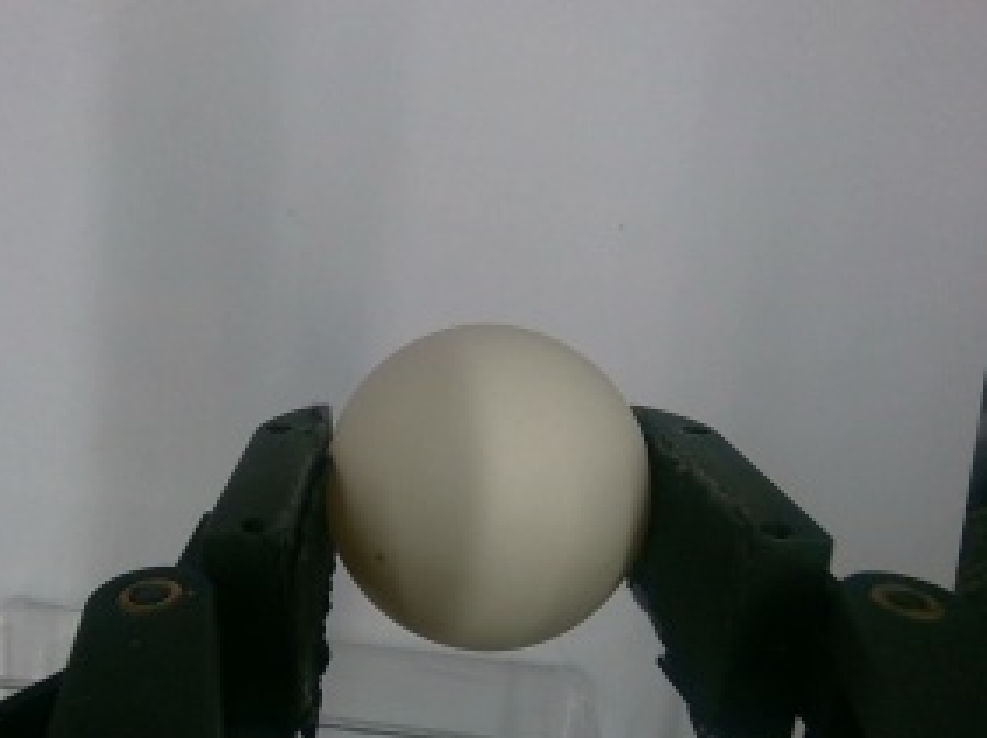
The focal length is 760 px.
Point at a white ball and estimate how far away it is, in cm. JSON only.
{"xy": [488, 494], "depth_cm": 7.4}
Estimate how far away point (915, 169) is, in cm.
26.7
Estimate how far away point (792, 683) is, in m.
0.066
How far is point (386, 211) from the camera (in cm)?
29.5
